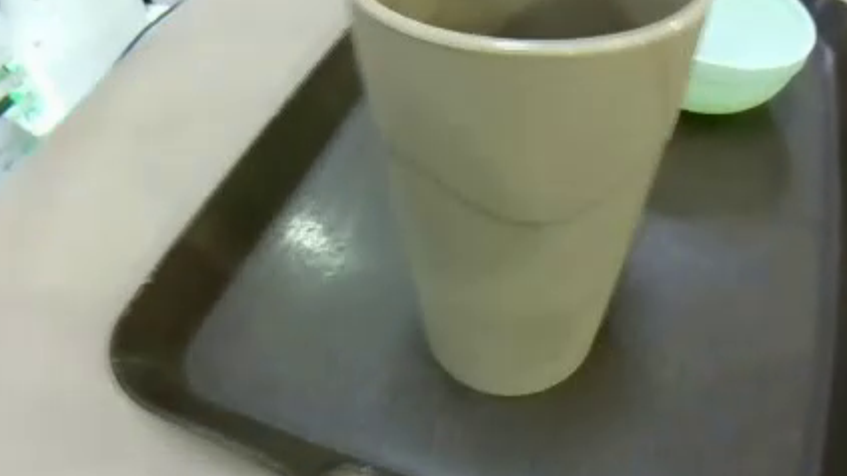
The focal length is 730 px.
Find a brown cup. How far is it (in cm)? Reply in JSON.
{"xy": [529, 9], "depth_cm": 19.7}
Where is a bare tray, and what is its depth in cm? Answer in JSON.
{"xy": [733, 383], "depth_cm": 26.2}
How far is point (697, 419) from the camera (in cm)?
25.4
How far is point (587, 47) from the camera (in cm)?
12.8
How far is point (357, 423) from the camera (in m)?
0.263
